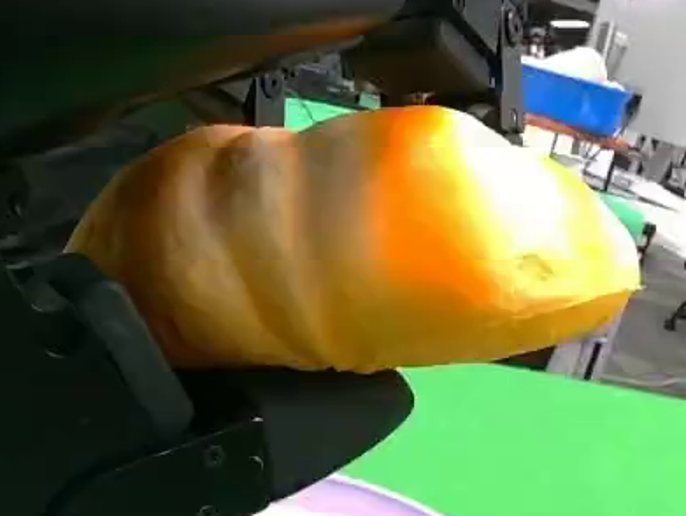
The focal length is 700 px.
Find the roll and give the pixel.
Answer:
[360,241]

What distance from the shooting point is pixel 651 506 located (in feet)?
1.251

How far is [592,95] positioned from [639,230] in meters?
0.218

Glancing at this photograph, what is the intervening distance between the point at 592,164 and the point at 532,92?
0.172m

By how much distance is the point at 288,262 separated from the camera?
92mm

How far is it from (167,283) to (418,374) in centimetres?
40.8

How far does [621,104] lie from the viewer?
0.984m

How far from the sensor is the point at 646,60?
1346 millimetres

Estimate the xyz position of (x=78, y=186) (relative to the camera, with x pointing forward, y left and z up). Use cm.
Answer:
(90.6, 33.1, 9.2)

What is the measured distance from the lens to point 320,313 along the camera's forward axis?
9.2 centimetres

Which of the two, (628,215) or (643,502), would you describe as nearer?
(643,502)

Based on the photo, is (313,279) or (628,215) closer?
(313,279)

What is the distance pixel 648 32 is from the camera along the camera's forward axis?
4.438 feet

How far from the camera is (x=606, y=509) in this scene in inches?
14.58

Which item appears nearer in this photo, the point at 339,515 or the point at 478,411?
the point at 339,515

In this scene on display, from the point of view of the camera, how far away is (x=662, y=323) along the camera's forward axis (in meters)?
3.300

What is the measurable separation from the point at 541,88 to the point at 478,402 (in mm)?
673

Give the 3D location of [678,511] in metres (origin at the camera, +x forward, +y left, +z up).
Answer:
(0.380, -0.189, -0.144)
